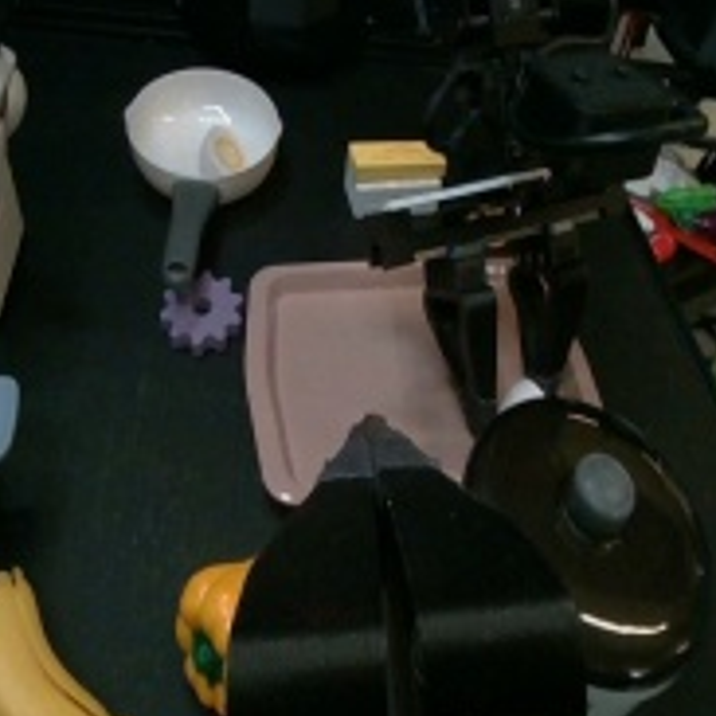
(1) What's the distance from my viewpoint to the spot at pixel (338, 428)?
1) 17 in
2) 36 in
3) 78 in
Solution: 1
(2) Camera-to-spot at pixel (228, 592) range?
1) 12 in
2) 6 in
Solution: 1
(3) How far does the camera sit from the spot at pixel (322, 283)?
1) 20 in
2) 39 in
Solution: 1
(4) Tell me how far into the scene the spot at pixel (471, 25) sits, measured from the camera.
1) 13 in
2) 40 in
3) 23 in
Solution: 1
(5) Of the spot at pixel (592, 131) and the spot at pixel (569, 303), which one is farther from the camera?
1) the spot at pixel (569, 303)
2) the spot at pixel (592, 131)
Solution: 1
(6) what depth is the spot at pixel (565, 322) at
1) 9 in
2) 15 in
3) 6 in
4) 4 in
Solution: 2
